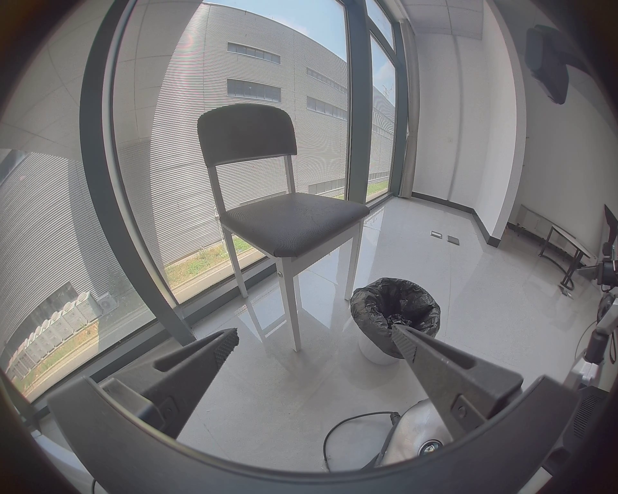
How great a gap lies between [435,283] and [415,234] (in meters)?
0.654

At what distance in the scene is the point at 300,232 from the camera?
358mm

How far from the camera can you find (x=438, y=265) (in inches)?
36.99

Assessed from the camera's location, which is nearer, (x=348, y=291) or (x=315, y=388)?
(x=315, y=388)

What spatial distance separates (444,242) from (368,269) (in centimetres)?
90.0

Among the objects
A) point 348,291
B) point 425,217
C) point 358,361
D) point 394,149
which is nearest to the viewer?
point 358,361

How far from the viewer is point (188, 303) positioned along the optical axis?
2.067ft

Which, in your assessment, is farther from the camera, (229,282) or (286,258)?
(229,282)

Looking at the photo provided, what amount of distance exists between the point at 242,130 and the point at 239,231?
35.8cm

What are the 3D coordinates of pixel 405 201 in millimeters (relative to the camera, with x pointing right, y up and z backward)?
(1448, 716, -2254)

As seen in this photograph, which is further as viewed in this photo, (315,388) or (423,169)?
(423,169)

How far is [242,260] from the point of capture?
83.7cm

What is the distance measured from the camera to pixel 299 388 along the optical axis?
0.429 m

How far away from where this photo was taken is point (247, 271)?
0.824m

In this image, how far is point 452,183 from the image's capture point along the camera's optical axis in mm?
2021

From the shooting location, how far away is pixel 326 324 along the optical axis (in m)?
0.641

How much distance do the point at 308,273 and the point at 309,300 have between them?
0.628ft

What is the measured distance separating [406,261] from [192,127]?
1310 millimetres

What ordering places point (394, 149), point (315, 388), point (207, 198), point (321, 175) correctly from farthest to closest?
point (394, 149) > point (321, 175) > point (207, 198) > point (315, 388)

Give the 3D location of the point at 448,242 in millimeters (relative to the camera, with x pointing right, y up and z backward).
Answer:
(1246, 58, -1214)

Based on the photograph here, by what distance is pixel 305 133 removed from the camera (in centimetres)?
87.1

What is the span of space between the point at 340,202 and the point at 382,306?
1.166ft

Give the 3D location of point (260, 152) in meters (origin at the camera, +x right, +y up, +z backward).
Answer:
(-0.177, 0.345, -0.538)
